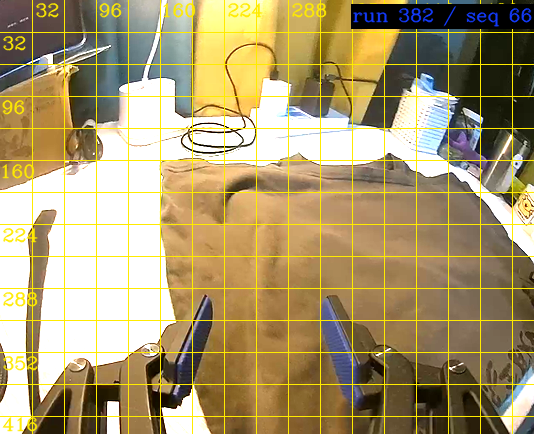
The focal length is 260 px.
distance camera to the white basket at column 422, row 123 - 44 centimeters.
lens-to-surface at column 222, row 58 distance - 35 centimeters.
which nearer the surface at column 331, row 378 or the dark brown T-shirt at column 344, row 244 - The surface at column 331, row 378.
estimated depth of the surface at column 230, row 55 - 34 centimeters.
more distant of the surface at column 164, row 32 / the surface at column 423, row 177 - The surface at column 423, row 177.
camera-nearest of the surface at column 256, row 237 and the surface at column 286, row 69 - The surface at column 256, row 237.
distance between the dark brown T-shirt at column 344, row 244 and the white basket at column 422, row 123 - 39 centimeters.
